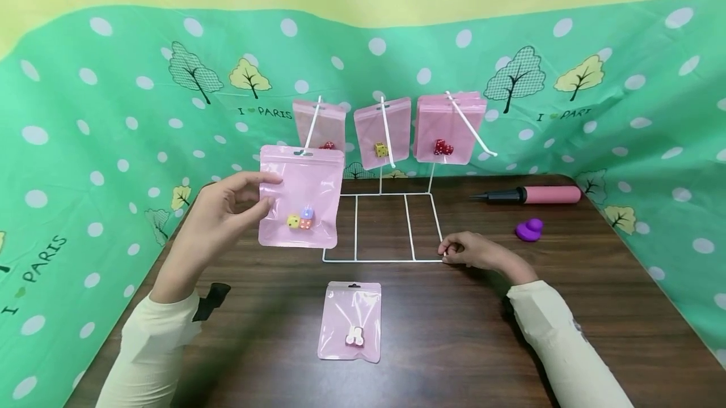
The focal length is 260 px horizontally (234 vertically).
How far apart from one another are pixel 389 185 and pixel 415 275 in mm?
283

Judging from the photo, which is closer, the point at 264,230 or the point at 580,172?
the point at 264,230

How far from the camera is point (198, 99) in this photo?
54.6cm

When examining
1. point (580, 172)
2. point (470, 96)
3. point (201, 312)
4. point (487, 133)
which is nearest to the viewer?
point (201, 312)

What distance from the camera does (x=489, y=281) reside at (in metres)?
0.507

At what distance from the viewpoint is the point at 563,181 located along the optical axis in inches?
26.45

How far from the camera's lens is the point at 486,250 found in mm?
438

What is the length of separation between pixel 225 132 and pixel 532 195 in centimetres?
72.3

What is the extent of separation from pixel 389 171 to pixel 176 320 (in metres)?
0.572

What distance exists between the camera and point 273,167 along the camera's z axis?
34.3cm

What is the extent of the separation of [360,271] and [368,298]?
0.064 metres

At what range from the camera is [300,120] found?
1.603ft

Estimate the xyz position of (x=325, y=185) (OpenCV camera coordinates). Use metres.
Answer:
(-0.038, -0.029, 0.351)

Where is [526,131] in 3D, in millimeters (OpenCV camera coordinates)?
(362, -169, 553)

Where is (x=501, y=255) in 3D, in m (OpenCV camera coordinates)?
(0.237, 0.091, 0.426)

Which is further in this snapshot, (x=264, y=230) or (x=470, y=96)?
(x=470, y=96)

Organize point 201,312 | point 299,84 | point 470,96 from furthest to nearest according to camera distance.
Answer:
1. point 299,84
2. point 470,96
3. point 201,312

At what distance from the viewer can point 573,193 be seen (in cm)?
58.7

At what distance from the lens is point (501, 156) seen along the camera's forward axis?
59.9 centimetres

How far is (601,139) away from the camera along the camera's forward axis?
0.552 meters

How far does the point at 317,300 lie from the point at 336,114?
1.235 feet

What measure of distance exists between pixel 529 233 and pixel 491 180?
201 mm

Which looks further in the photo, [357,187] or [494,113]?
[357,187]
